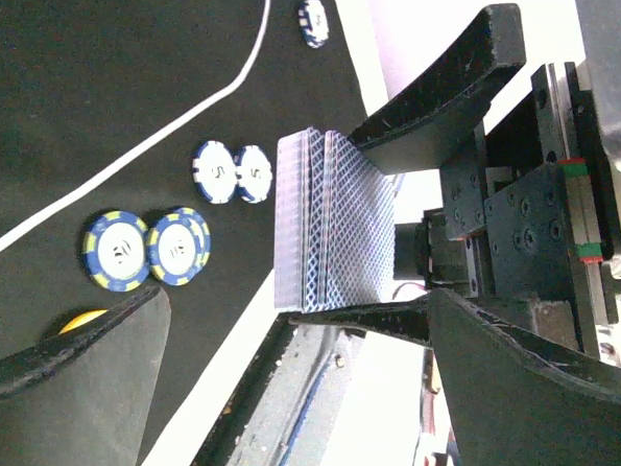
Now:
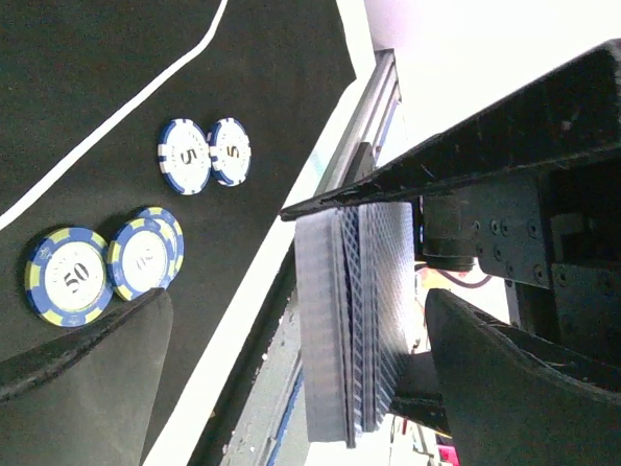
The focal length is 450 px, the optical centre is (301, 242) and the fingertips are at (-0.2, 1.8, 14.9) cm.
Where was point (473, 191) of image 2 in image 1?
[441, 171]
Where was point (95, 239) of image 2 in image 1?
[139, 224]
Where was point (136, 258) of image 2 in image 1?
[170, 245]
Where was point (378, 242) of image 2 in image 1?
[343, 187]
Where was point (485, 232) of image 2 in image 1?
[449, 202]
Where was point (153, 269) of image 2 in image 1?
[183, 257]
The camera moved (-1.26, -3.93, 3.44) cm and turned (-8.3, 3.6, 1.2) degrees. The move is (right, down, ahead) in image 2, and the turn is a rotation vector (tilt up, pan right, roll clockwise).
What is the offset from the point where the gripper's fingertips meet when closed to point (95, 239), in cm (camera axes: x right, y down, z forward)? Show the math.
In image 1: (139, 224)
Lens distortion: small
Corrected for the turn = (139, 224) rotated by (8.3, -3.6, -1.2) degrees = (102, 160)
Shift in y = 160 - 239 = -79 px
Pixels from centre = 160 - 242 = -82 px
Depth = (focal length * move down - pixels from centre * move ahead) / shift = (450 * (-3.93) - (-82) * 3.44) / (-79) = (-1768.5 - (-282.08)) / (-79) = -1486.42 / (-79) = 18.8 cm
Right of the camera = (x - centre x) * depth / focal length = (95 - 301) * 18.8 / 450 = -8.6 cm
Down from the camera = (y - centre y) * depth / focal length = (239 - 242) * 18.8 / 450 = -0.1 cm
Offset = (right, down, depth) - fingertips = (-8.6, -0.1, 18.8) - (-0.2, 1.8, 14.9) = (-8.4, -1.9, 3.9) cm
Would the fingertips close on that exact spot? no
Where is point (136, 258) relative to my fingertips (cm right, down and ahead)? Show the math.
In image 1: (170, 245)
Lens distortion: small
Corrected for the turn = (170, 245) rotated by (8.3, -3.6, -1.2) degrees = (137, 182)
Shift in y = 182 - 258 = -76 px
Pixels from centre = 182 - 242 = -60 px
Depth = (focal length * move down - pixels from centre * move ahead) / shift = (450 * (-3.93) - (-60) * 3.44) / (-76) = (-1768.5 - (-206.4)) / (-76) = -1562.1 / (-76) = 20.6 cm
Right of the camera = (x - centre x) * depth / focal length = (136 - 301) * 20.6 / 450 = -7.6 cm
Down from the camera = (y - centre y) * depth / focal length = (258 - 242) * 20.6 / 450 = 0.7 cm
Offset = (right, down, depth) - fingertips = (-7.6, 0.7, 20.6) - (-0.2, 1.8, 14.9) = (-7.4, -1.1, 5.7) cm
Would the fingertips close on that exact spot? no
